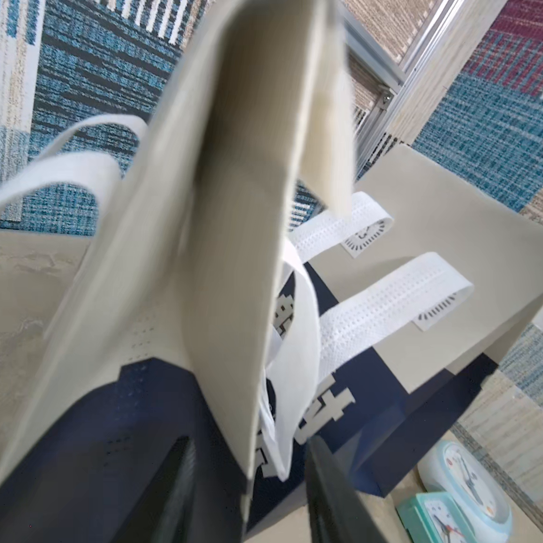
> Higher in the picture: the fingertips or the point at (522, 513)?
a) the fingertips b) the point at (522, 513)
a)
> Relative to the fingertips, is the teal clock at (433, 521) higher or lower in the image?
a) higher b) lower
b)
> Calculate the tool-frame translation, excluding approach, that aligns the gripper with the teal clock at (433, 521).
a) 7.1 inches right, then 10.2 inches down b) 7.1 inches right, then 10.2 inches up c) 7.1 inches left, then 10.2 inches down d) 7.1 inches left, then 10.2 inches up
a)
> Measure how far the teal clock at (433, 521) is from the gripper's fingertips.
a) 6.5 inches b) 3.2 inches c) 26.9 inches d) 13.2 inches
d)
